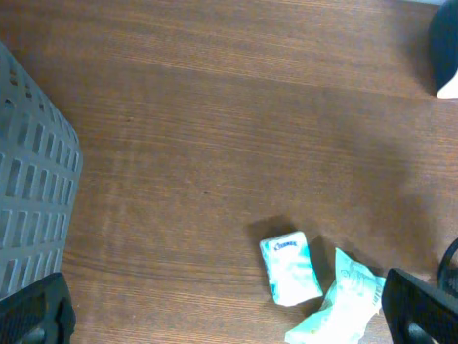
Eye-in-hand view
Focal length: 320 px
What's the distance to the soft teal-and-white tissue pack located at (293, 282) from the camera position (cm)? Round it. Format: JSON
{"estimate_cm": 35}
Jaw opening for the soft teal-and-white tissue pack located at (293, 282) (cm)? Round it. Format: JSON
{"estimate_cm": 5}
